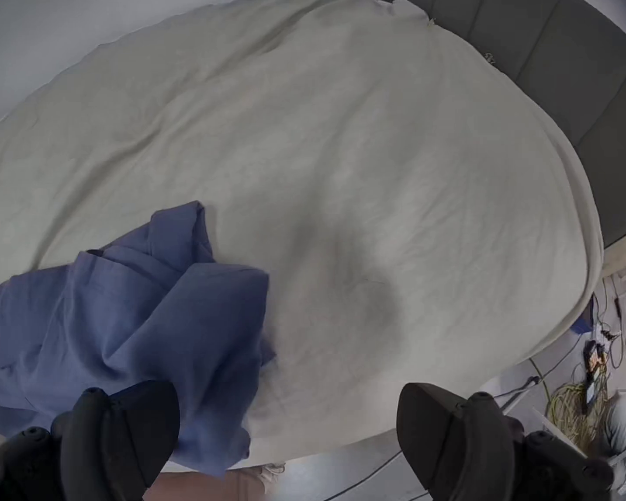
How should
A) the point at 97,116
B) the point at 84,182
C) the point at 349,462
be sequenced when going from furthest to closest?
the point at 349,462 > the point at 97,116 > the point at 84,182

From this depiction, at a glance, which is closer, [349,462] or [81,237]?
[81,237]

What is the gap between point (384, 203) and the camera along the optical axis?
200mm

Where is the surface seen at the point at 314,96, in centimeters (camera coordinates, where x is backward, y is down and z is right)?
(-25.0, -17.5, 0.5)

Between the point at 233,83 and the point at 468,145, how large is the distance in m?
0.282

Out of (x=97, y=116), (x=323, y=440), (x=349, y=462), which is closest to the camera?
(x=323, y=440)

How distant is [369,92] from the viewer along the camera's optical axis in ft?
0.853

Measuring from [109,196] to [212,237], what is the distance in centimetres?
12.8

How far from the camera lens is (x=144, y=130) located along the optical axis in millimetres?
209

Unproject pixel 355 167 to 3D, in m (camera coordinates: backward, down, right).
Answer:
(-0.213, -0.074, 0.039)

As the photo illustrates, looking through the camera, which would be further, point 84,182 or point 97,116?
point 97,116

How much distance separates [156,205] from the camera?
0.608 feet

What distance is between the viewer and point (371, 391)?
153 millimetres

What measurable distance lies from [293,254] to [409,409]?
12.6 cm

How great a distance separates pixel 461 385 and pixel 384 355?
0.080m

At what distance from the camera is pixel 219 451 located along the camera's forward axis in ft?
0.286

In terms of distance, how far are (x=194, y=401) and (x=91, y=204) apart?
8.78 inches

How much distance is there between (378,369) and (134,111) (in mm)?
392

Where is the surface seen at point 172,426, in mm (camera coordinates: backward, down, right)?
(-74, 73, -58)

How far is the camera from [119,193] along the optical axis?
18.6 centimetres

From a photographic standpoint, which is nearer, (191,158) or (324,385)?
(324,385)

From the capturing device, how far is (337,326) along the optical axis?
164 millimetres

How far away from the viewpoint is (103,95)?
263 millimetres
